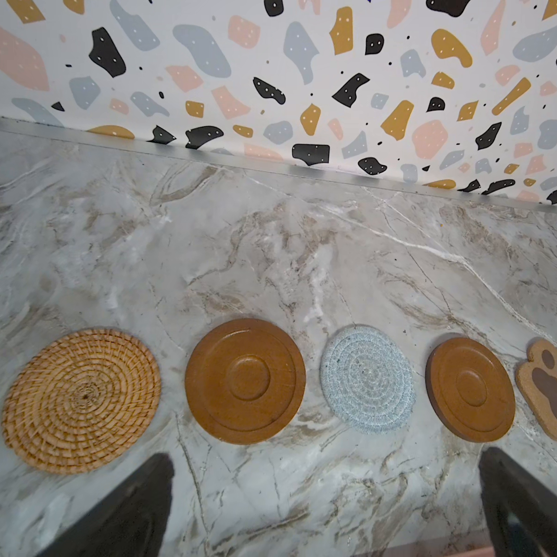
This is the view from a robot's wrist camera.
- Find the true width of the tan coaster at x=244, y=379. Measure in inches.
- 4.3 inches wide.
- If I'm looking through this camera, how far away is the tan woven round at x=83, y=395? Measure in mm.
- I'd say 255 millimeters.
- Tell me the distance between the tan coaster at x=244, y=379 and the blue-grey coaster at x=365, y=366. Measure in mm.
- Estimated: 125 millimeters.
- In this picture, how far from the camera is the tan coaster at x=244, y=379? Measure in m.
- Roughly 0.294 meters from the viewpoint.
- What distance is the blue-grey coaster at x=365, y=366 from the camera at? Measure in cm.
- It's about 33.3 centimeters away.
